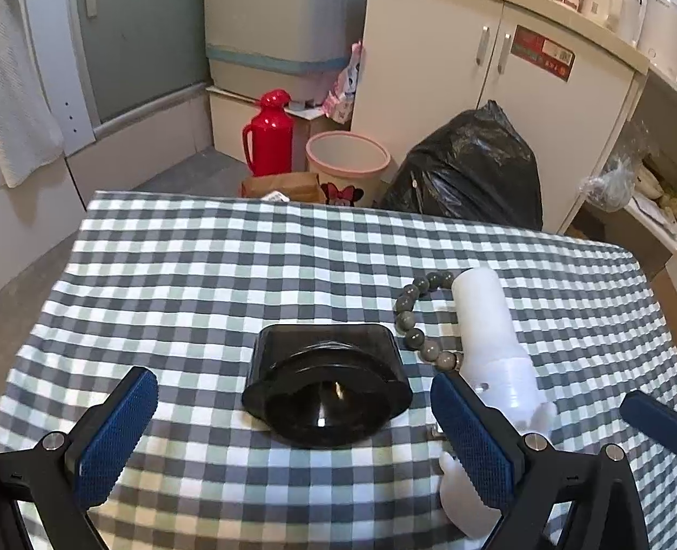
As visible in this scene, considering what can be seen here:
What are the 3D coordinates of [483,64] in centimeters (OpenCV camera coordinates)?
(36.3, -49.1, 62.2)

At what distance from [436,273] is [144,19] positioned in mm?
1124

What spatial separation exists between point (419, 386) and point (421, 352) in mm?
22

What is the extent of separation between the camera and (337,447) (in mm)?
147

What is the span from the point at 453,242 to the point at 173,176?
1.147m

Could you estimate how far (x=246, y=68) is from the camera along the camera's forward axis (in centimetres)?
87.9

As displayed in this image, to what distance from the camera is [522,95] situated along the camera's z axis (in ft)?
2.025

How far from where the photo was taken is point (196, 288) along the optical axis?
19.1cm

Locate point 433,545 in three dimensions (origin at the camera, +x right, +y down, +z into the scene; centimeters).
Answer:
(5.1, 12.9, 11.7)

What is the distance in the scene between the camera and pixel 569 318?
22.6 centimetres

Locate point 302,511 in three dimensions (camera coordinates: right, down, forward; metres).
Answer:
(-0.012, 0.107, 0.123)

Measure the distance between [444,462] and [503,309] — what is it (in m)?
0.088

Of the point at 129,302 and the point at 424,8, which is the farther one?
the point at 424,8

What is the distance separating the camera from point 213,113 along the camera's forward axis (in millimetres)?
1105

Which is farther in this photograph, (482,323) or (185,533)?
(482,323)

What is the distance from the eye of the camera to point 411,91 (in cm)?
77.6

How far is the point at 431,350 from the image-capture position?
0.611 ft

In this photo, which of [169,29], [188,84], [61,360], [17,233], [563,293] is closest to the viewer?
[61,360]

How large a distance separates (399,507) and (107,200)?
0.285 meters

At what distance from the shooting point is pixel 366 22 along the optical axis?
70.2 cm

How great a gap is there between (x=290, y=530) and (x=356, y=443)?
0.054 m

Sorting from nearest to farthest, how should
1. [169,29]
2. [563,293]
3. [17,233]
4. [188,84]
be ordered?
[563,293] < [17,233] < [169,29] < [188,84]

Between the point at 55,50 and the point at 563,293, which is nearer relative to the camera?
the point at 563,293
